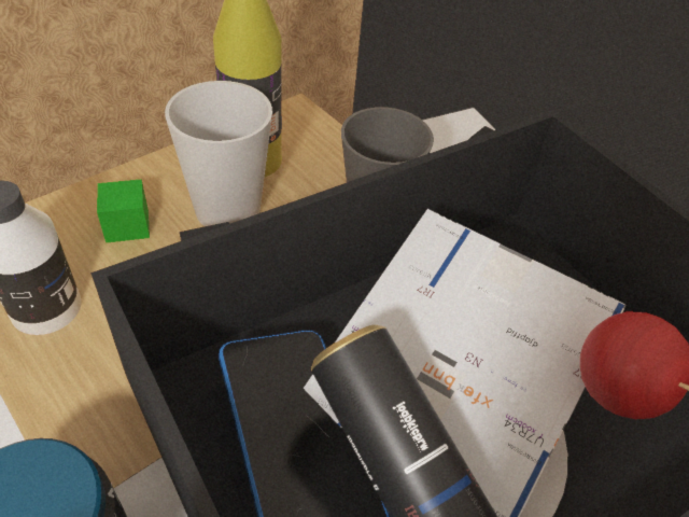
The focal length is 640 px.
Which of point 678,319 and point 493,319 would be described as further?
point 678,319

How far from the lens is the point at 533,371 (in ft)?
1.415

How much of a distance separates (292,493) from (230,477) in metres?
0.071

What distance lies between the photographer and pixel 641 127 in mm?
1822

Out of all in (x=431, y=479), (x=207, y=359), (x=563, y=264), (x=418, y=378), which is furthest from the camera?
(x=563, y=264)

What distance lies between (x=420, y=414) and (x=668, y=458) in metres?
0.232

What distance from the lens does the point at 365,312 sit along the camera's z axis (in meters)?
0.463

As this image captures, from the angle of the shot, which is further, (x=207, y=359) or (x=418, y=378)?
(x=207, y=359)

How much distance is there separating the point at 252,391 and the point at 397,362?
0.112 meters

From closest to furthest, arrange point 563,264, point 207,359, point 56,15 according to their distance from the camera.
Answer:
point 207,359 < point 563,264 < point 56,15

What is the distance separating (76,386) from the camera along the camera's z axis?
1.577 feet

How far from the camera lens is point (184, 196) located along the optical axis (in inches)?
24.64

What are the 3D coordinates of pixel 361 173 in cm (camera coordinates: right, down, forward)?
(1.5, -7.6, 57.6)

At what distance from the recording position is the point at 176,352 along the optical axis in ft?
1.613

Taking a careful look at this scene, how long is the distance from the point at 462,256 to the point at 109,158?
2.192 ft

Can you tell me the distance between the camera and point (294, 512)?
1.244 feet

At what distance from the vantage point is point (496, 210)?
2.002ft

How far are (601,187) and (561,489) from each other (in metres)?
0.246

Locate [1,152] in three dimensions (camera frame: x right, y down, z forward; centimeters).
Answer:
(-46.8, -14.5, 87.7)

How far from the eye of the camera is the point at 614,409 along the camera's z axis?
0.391 m

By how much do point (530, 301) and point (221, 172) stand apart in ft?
0.874

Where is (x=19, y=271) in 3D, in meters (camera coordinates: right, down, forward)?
(-0.230, 0.010, 0.455)
